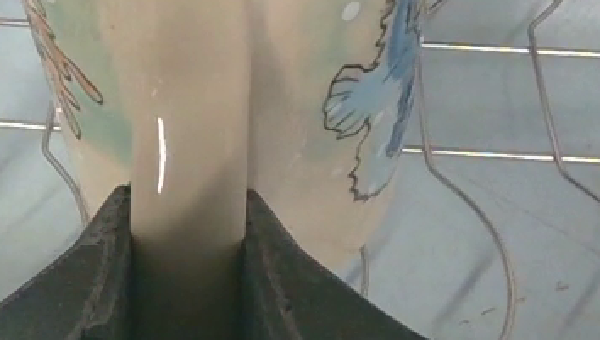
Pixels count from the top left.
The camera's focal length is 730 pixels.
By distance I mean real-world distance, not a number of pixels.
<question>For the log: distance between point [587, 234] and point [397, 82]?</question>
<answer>~13.7 cm.</answer>
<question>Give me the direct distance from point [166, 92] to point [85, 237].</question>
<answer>~2.7 cm.</answer>
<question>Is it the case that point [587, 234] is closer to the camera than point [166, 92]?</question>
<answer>No.</answer>
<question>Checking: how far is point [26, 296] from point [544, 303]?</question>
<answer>~19.9 cm.</answer>
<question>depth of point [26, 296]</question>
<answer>~8.9 cm.</answer>
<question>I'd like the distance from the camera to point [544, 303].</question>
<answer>~25.1 cm.</answer>
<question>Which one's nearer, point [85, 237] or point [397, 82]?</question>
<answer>Point [85, 237].</answer>
